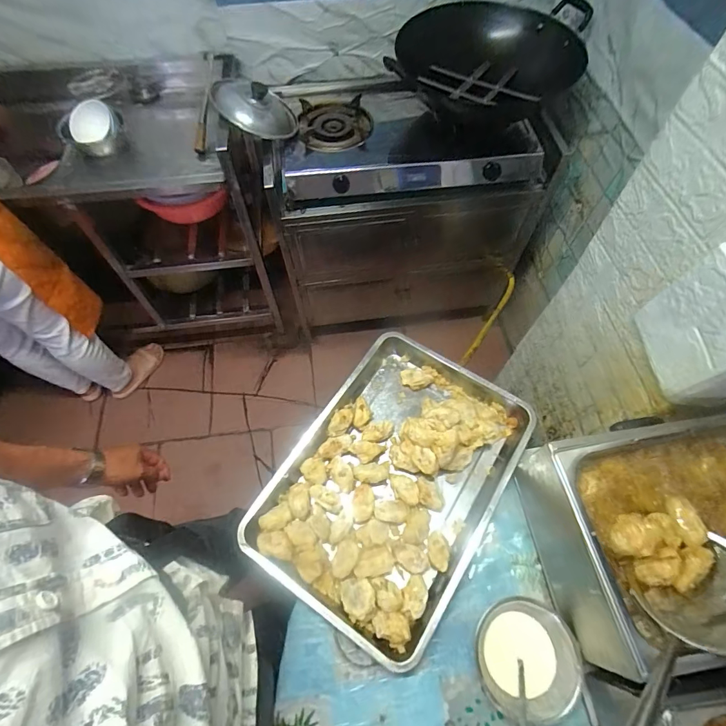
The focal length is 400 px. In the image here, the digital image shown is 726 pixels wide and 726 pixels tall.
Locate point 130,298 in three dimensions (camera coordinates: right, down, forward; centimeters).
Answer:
(-94.7, -26.4, 161.7)

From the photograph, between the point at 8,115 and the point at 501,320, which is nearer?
the point at 8,115

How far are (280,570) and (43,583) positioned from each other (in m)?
0.437

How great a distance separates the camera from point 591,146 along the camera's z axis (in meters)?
1.079

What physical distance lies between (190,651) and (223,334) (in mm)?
1452

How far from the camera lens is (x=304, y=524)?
0.680 metres

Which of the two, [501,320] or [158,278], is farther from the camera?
[501,320]

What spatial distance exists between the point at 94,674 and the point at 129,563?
74mm

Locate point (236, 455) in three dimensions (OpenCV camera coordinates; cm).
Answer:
(-46.5, 34.2, 146.5)

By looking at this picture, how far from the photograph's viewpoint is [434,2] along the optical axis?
1079mm

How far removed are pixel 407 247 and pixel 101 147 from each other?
0.853 metres

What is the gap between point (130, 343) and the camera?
158.8 cm

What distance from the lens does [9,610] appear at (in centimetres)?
21.3

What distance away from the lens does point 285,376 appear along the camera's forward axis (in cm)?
160.1

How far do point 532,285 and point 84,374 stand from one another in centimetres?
159.8

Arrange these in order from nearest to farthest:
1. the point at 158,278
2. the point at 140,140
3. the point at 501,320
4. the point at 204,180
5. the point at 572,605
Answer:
the point at 572,605, the point at 204,180, the point at 140,140, the point at 158,278, the point at 501,320

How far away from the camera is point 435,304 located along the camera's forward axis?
152.7 cm

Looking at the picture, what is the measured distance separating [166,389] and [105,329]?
318 millimetres

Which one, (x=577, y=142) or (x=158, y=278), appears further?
(x=158, y=278)

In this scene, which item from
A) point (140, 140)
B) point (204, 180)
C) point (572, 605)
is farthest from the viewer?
point (140, 140)

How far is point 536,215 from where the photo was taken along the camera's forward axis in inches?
46.21

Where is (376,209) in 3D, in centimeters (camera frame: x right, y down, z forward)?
(3.6, -42.0, 108.3)

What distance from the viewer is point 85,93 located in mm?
1093
